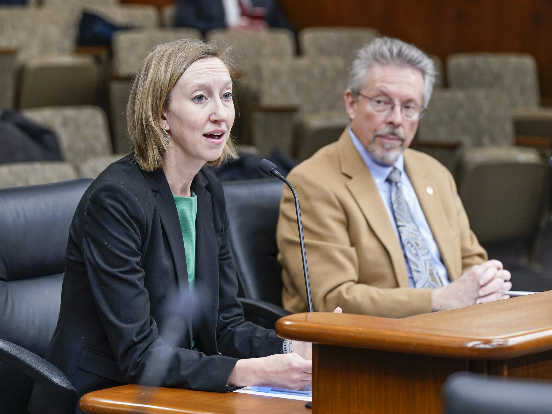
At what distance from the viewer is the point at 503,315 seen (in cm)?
167

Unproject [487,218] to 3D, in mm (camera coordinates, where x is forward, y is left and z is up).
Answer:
(6936, -1055, -57)

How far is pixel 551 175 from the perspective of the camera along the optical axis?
7685 mm

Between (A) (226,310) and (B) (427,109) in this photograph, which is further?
(B) (427,109)

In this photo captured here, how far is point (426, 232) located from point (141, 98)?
1.38m

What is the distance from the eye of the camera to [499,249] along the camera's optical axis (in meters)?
7.26

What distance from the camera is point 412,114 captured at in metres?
3.61

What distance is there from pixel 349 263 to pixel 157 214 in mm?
1005

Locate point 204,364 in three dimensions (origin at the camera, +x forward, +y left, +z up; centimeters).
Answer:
(218, 11, -25)

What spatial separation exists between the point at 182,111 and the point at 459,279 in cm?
94

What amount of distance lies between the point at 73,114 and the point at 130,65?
161cm

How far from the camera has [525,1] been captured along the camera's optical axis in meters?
9.09

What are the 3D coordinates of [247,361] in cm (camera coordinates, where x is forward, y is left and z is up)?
(218, 4, -24)

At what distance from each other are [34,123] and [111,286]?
3583 millimetres

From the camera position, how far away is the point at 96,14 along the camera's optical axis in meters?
8.57

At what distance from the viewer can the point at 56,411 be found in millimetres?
2333

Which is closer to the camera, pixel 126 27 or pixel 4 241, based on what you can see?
pixel 4 241

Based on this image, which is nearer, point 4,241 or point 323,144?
point 4,241

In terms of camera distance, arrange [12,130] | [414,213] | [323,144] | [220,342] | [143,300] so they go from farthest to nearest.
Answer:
[323,144] > [12,130] > [414,213] > [220,342] > [143,300]

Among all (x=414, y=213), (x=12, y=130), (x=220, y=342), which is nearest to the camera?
(x=220, y=342)

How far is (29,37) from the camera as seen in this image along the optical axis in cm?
831

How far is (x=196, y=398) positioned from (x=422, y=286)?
1.48 meters

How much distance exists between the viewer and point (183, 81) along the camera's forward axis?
2406 millimetres
